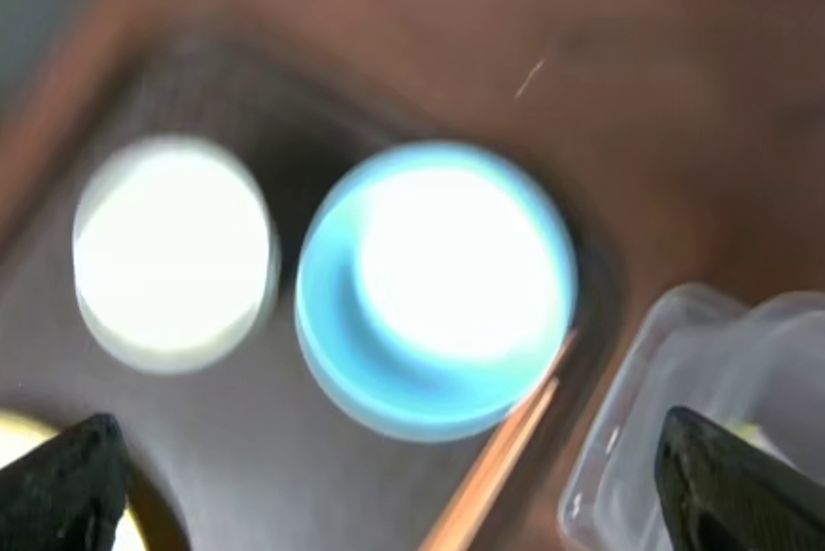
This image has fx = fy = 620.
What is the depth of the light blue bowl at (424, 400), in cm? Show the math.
Physical size ≈ 15.7 cm
Edge pixels: (375, 429), (491, 153)
Size in pixels = √((491 - 375)² + (429 - 153)²) = 299 px
Depth = focal length × physical size / size in pixels = 620 × 15.7 / 299 = 32.6 cm
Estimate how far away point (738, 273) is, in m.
0.320
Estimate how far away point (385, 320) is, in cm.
30.8
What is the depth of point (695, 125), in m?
0.334
